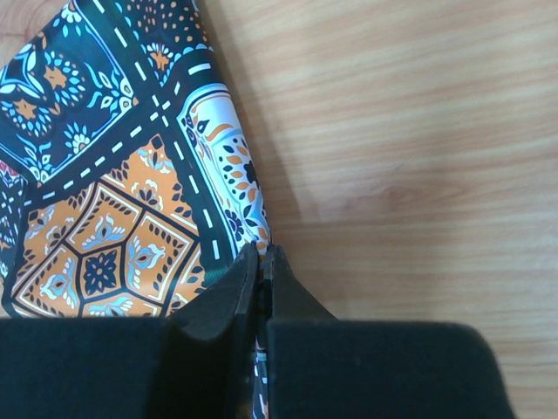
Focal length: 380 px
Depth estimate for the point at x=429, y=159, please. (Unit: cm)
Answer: 12.2cm
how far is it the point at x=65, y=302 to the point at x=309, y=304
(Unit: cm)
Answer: 16.4cm
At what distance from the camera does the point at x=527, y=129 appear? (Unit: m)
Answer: 0.108m
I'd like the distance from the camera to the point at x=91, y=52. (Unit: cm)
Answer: 16.8cm
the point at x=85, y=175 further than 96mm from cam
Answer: Yes
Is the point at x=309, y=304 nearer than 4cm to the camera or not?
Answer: No
